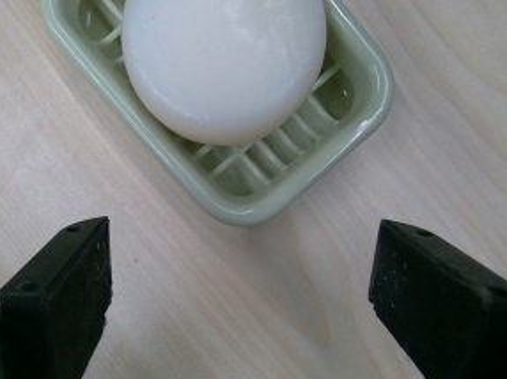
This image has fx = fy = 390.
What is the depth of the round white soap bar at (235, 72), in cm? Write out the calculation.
Physical size ~ 5.9 cm
Edges: (128, 72), (318, 72)
Apparent size = 318 - 128 = 190 px
Distance = focal length * physical size / apparent size = 390 * 5.9 / 190 = 12.1 cm
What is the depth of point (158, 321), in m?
0.180
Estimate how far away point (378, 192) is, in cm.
17.1
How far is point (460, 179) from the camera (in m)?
0.169
